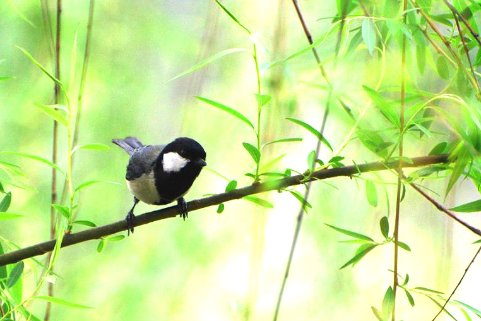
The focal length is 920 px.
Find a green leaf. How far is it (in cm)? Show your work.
Location: (207, 62)
Opposite edges: (168, 81), (245, 48)
Apparent size = √((245 - 168)² + (81 - 48)²) = 84 px
True size ≈ 6.3 cm
Distance from the camera = focal length × true size / apparent size = 920 × 6.3 / 84 = 69.0 cm
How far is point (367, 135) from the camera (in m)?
0.720
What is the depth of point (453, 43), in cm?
75.3
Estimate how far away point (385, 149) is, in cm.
72.8
